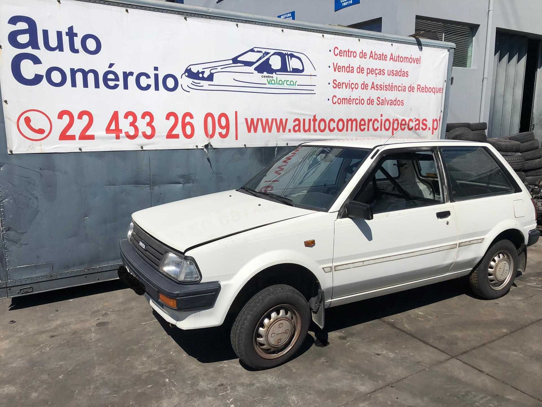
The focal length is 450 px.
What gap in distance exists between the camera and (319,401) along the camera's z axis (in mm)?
3168

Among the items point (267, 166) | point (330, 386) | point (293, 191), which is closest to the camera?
point (330, 386)

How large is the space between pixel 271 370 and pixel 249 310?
0.60m

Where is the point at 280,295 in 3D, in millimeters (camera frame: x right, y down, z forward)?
(72, 700, 3416)

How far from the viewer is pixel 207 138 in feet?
17.1

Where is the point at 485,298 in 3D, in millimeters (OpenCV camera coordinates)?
(2359, 1037, 4926)

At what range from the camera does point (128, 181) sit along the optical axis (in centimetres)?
482

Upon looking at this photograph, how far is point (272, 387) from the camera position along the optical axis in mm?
3336

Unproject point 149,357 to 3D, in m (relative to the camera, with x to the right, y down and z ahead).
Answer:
(-1.02, 1.29, 3.75)

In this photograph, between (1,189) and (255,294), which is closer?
(255,294)

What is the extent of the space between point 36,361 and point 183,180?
2.33 meters

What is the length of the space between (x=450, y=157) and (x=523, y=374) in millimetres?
2055

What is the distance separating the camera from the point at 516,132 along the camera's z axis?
13430mm

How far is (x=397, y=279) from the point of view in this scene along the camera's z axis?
406 cm

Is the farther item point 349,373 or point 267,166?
point 267,166

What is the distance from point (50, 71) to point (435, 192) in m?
3.85

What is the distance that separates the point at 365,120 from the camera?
6320mm

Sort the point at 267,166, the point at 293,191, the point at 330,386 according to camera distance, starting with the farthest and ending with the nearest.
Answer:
the point at 267,166, the point at 293,191, the point at 330,386

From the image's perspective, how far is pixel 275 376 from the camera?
11.4ft

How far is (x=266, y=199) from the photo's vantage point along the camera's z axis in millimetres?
4090

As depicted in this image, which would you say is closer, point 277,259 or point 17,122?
point 277,259

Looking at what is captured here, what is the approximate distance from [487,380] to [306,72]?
3.95 m

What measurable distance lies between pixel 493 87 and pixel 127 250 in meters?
11.8
